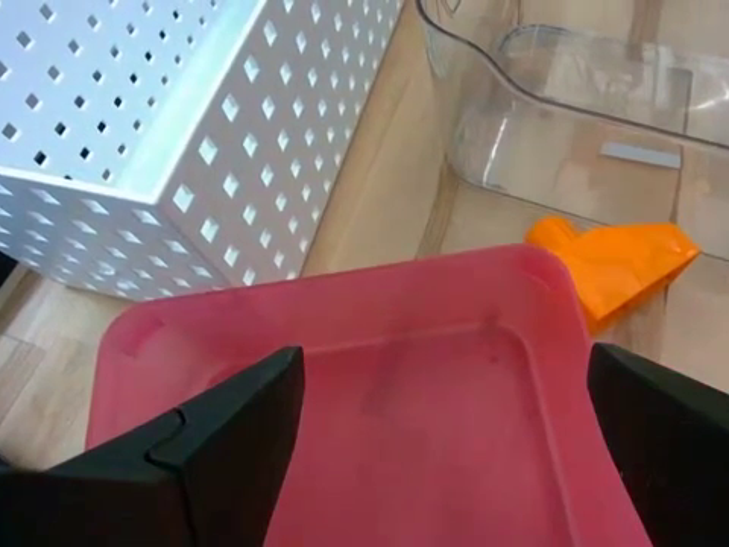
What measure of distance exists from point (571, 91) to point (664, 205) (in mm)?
98

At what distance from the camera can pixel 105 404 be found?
7.66 inches

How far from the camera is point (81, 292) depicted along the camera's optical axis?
0.29 meters

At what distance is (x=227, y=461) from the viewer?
2.82 inches

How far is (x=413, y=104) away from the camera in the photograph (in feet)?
1.05

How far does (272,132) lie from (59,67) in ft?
0.48

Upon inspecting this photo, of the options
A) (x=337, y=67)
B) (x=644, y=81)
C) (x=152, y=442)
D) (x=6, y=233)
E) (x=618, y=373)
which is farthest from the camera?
(x=644, y=81)

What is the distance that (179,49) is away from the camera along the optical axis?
0.35 m

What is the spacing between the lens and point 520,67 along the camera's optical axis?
0.32 metres

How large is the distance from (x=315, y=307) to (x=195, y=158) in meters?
0.08

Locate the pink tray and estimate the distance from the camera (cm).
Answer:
[372, 325], 24.0 cm

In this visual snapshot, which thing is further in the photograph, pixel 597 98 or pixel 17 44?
pixel 597 98

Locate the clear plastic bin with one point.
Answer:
(705, 169)

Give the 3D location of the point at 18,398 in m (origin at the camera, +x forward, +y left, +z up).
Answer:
(0.270, 0.180, -0.066)

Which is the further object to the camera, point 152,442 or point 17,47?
point 17,47

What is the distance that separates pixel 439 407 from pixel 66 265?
0.640 ft

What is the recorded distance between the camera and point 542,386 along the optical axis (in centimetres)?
22.6

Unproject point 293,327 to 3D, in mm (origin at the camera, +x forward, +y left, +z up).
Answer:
(235, 33, -25)

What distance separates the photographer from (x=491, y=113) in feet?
1.01

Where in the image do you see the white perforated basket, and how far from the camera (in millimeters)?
[145,122], 334 millimeters

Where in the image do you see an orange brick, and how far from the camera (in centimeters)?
[617, 265], 21.8 centimeters
